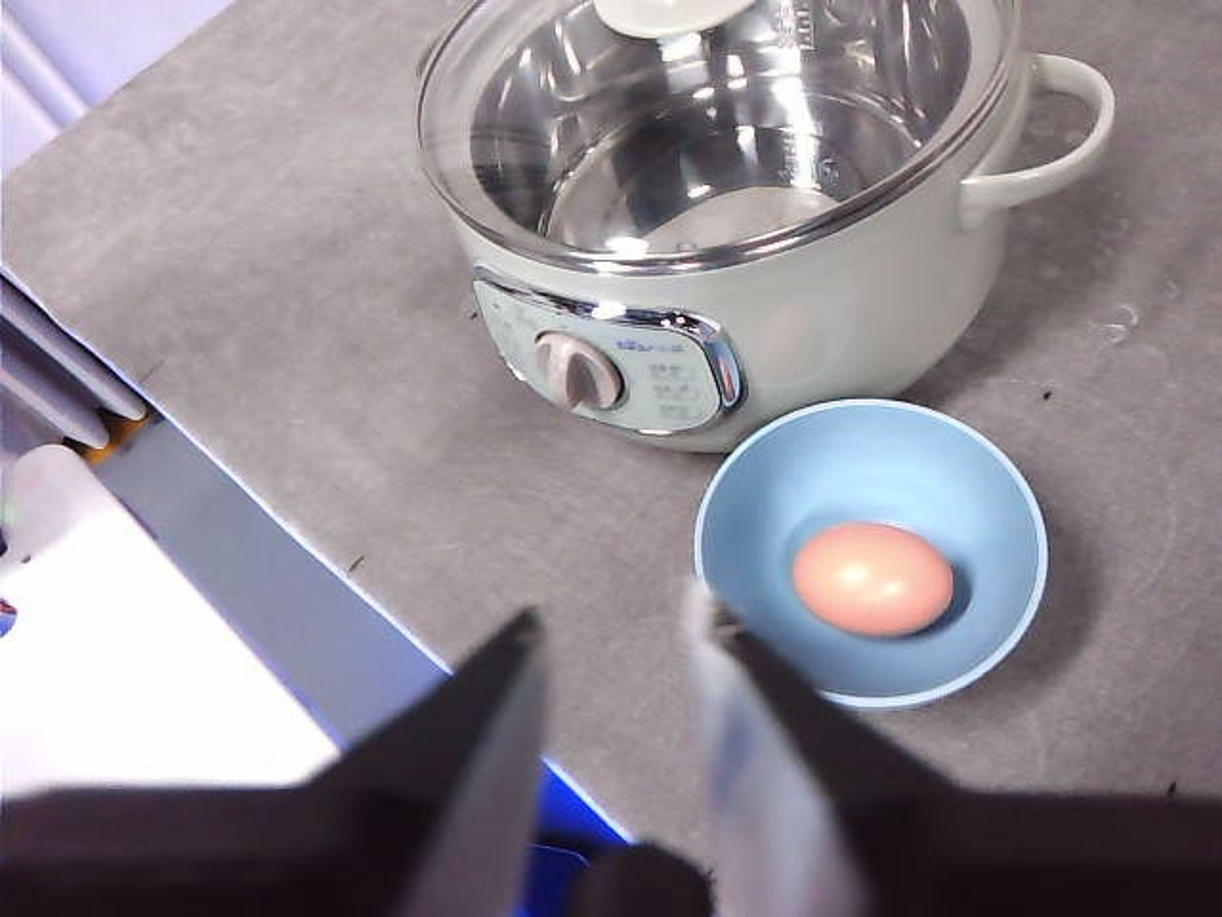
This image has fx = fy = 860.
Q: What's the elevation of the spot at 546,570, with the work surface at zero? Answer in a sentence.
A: Its height is 0.0 in.
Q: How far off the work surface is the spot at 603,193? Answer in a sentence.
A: It's 1.8 in up.
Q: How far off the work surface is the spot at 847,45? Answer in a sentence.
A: Its height is 3.3 in.
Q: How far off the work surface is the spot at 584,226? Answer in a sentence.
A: Its height is 1.7 in.
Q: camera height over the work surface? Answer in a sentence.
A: It's 13.5 in up.
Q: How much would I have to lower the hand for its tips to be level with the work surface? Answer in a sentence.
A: I'd estimate 8.7 in.
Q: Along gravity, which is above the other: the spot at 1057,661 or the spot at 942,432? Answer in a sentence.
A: The spot at 942,432 is higher.
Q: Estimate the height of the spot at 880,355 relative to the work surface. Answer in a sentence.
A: Its height is 2.4 in.
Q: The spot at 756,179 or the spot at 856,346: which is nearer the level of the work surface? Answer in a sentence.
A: The spot at 756,179 is lower.
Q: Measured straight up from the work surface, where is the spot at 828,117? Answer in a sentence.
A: It's 2.0 in up.
